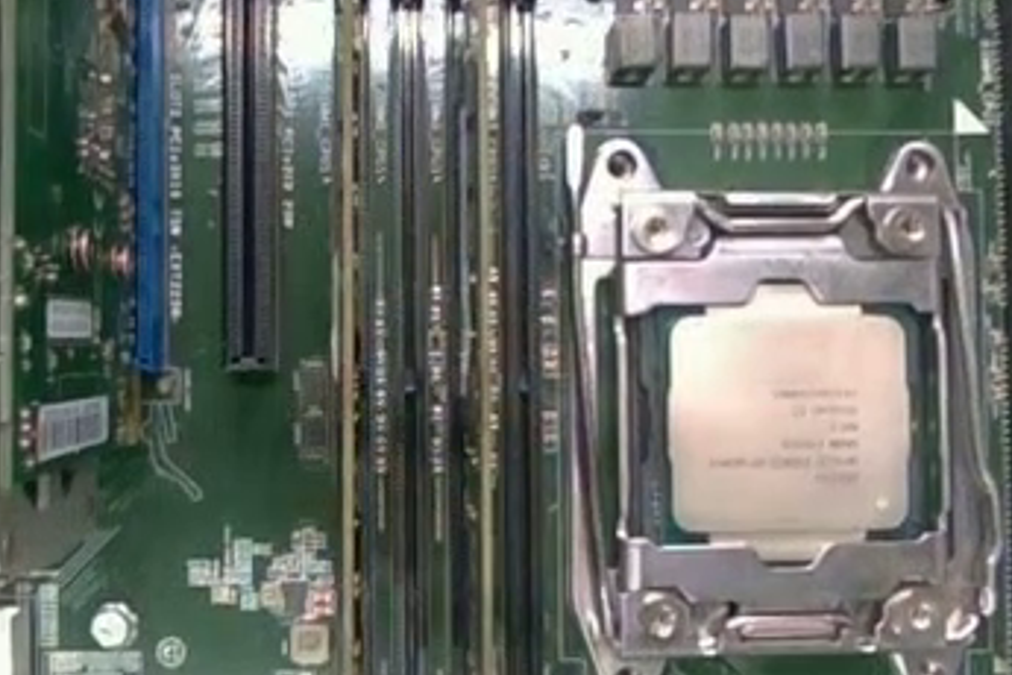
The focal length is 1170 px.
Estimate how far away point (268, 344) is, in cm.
20.7
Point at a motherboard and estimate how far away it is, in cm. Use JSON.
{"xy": [227, 600], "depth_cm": 21.0}
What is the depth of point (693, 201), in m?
0.21
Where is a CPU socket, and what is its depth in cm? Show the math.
Location: (781, 406)
Endpoints: (571, 420), (984, 409)
Size in the image = sqrt((984 - 571)^2 + (420 - 409)^2) = 413 px
True size ≈ 7.5 cm
Distance = focal length * true size / size in the image = 1170 * 7.5 / 413 = 21.2 cm
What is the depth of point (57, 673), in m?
0.21
